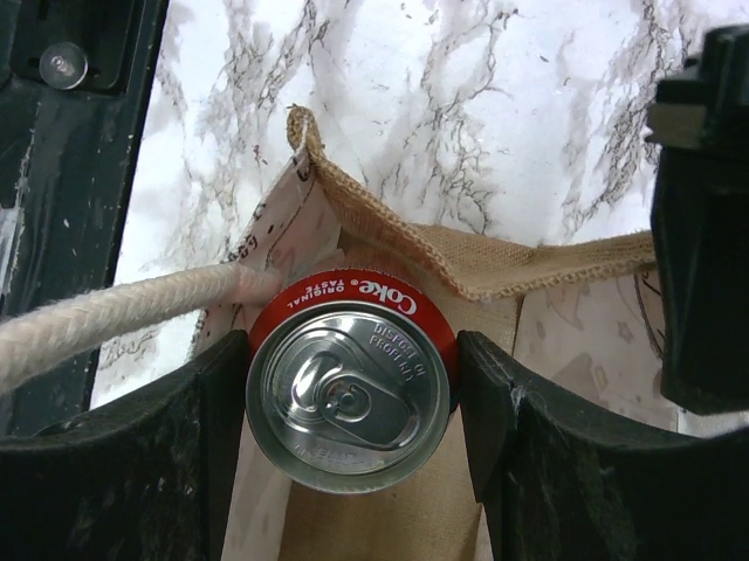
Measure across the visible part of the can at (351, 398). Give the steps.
Physical size ≈ 6.1 cm
Edge pixels: (351, 269), (351, 493)
Size in the image = 493 − 269 = 224 px
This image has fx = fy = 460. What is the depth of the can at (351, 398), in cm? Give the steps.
Depth = focal length × physical size / size in the image = 460 × 6.1 / 224 = 12.5 cm
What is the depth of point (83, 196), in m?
0.29
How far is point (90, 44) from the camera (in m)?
0.29
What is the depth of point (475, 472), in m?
0.12
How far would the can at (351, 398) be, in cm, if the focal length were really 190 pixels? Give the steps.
Depth = focal length × physical size / size in the image = 190 × 6.1 / 224 = 5.2 cm
